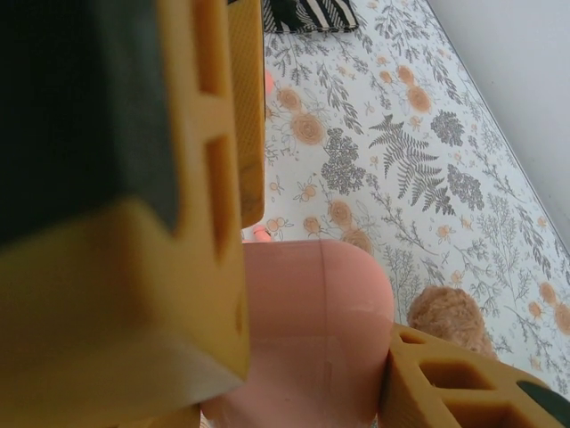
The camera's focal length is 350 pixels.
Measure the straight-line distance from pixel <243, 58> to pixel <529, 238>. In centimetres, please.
~55.2 centimetres
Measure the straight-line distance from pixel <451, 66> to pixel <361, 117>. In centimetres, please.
~22.1 centimetres
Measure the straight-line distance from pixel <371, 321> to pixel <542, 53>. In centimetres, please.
~63.1 centimetres
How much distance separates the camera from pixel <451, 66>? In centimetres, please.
~54.7 centimetres
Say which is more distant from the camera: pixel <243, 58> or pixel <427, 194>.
pixel <427, 194>
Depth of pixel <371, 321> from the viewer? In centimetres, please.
~6.4 centimetres
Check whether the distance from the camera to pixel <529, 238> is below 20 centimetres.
no
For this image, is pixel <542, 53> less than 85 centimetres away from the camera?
yes
